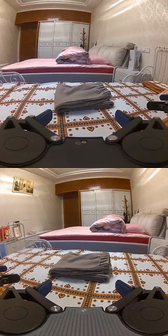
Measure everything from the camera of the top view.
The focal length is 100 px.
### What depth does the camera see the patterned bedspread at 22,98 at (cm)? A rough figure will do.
approx. 47 cm

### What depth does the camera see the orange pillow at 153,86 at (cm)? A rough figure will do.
approx. 81 cm

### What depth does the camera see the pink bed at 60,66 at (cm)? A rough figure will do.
approx. 134 cm

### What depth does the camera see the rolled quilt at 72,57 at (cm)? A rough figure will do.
approx. 150 cm

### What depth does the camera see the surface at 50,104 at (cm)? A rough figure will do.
approx. 46 cm

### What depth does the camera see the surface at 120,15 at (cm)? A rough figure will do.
approx. 172 cm

